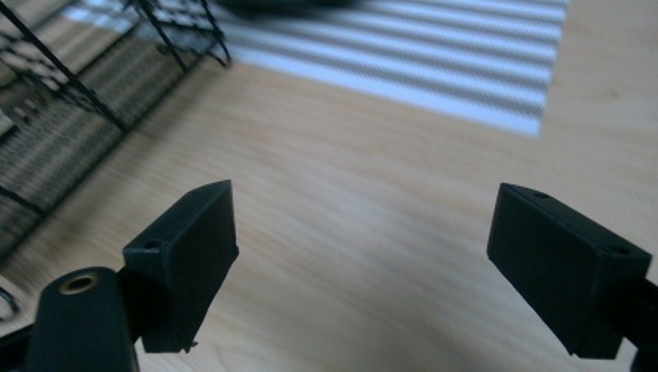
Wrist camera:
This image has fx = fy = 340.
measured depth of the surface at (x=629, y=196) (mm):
168
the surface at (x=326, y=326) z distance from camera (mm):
154
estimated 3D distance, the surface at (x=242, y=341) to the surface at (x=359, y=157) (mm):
115
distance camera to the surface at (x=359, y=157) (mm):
200
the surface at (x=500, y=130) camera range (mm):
197
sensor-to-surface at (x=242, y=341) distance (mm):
155
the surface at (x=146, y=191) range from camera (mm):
207
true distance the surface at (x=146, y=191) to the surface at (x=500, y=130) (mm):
216
